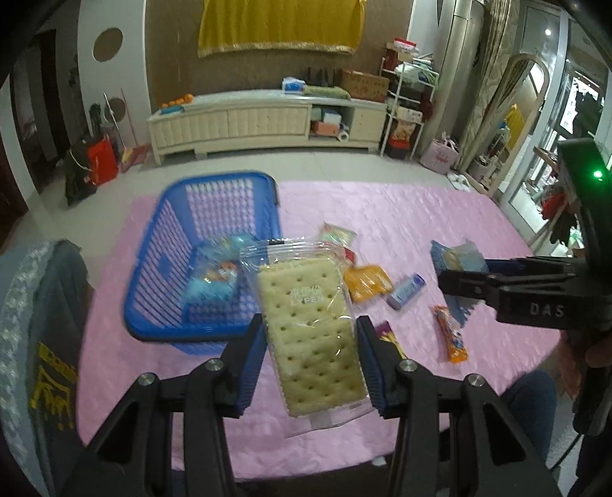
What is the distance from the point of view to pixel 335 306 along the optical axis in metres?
0.11

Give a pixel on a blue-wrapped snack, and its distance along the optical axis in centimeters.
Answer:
[213,280], 32.5 centimeters

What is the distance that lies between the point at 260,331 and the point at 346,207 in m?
0.46

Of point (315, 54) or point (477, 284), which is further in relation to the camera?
point (315, 54)

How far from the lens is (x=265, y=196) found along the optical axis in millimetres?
362

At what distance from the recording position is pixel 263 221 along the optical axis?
15.23 inches

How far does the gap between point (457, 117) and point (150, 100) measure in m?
2.56

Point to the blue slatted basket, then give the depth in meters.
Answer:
(167,308), 0.278 meters

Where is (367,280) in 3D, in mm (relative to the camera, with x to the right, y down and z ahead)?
(102, 53, 384)

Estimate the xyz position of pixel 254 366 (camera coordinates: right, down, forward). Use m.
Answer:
(-0.021, 0.048, 0.086)

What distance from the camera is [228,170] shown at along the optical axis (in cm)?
140.9

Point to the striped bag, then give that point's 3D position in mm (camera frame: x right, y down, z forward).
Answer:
[455,261], at (115, 9, 156)

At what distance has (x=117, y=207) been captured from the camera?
1122mm

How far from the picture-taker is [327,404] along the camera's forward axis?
9.3 centimetres

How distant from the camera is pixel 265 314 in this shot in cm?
10.8

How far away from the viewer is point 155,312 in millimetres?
241

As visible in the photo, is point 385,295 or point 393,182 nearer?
point 385,295

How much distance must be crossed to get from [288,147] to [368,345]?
5.877 feet

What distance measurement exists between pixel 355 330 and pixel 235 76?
1968mm

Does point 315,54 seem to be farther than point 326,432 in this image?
Yes
